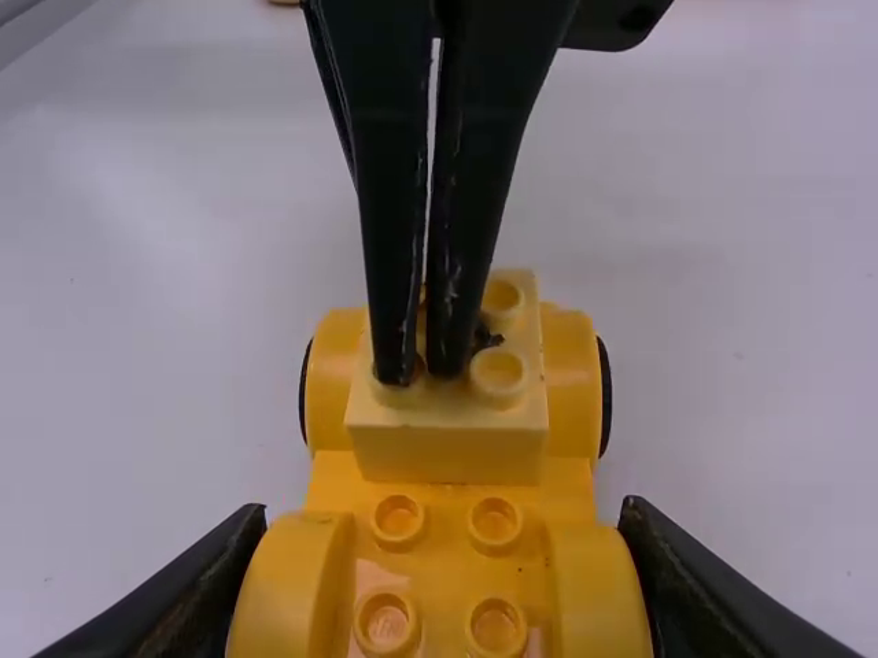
Question: What lateral and vertical jog brings the TCP onto the line toward the pale yellow block at [449, 442]?
Answer: Shift 0.1 centimeters right and 2.0 centimeters up.

